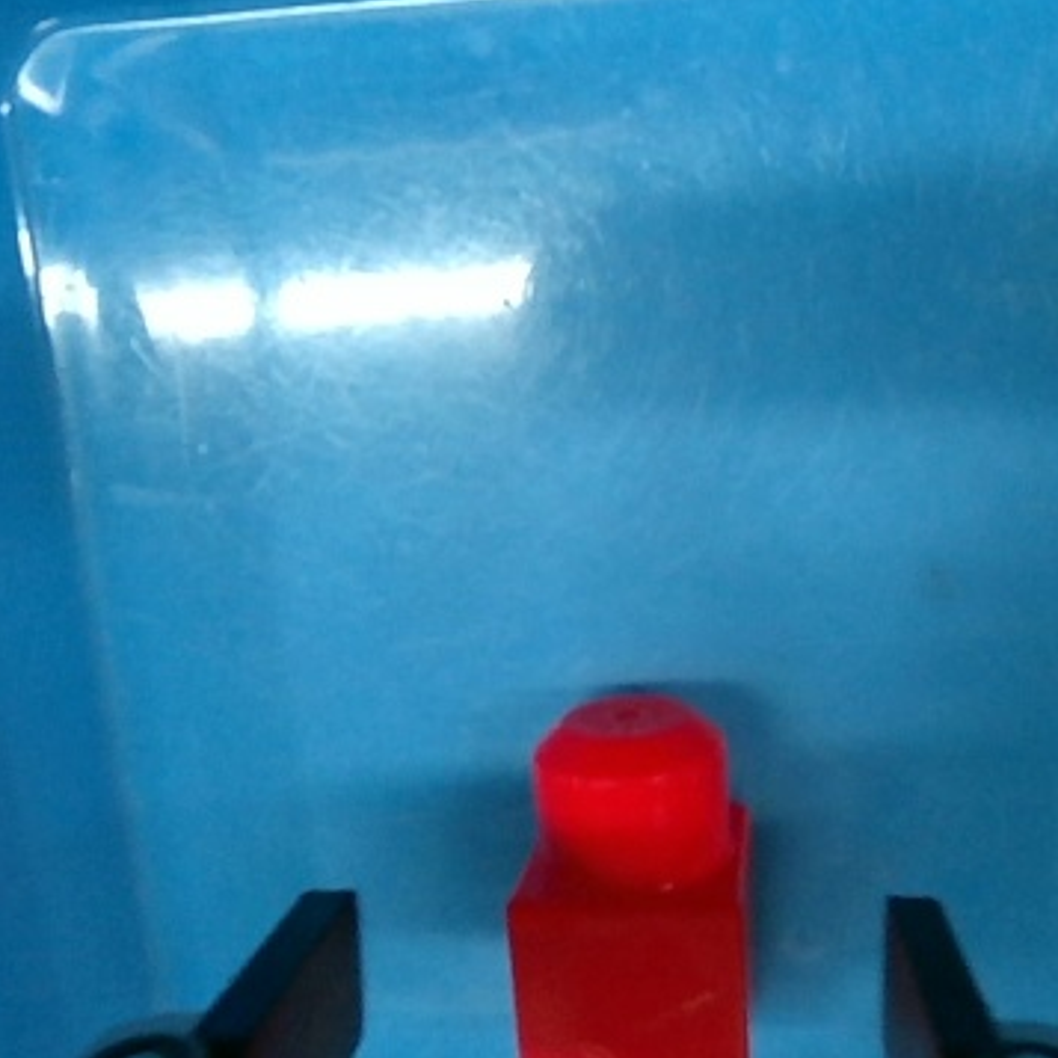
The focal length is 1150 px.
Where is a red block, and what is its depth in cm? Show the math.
Location: (632, 893)
Edges: (508, 921), (745, 921)
Size in the image = 745 − 508 = 237 px
True size ≈ 3.0 cm
Distance = focal length × true size ÷ size in the image = 1150 × 3.0 ÷ 237 = 14.6 cm
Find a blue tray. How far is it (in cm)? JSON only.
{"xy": [982, 309], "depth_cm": 15.5}
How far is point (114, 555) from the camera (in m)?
0.172
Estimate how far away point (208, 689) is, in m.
0.176
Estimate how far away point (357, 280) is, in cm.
16.1
